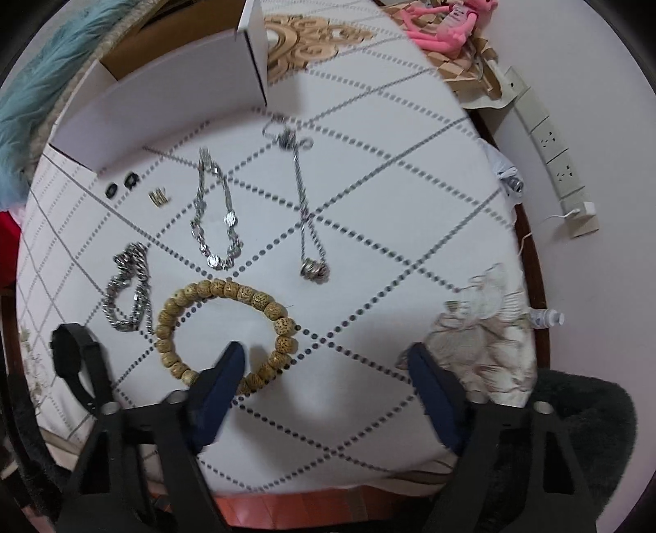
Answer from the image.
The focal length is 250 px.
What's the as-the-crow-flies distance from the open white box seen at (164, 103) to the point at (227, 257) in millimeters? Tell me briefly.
Looks like 122 mm.

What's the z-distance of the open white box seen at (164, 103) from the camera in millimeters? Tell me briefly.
Close to 113 mm.

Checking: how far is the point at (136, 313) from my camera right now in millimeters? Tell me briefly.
About 132 mm.

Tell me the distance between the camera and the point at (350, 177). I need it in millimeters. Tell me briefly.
That's 140 mm.

